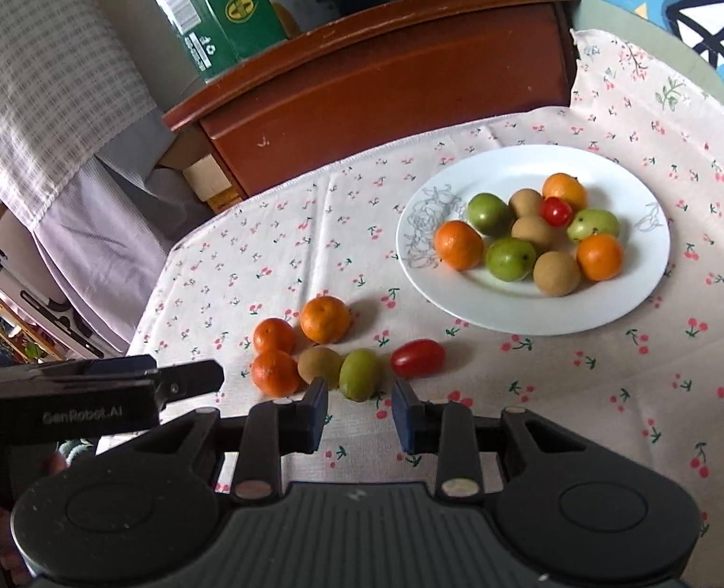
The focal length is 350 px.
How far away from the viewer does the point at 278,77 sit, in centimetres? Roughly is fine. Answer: approximately 32 cm
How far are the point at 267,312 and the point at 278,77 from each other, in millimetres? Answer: approximately 251 mm
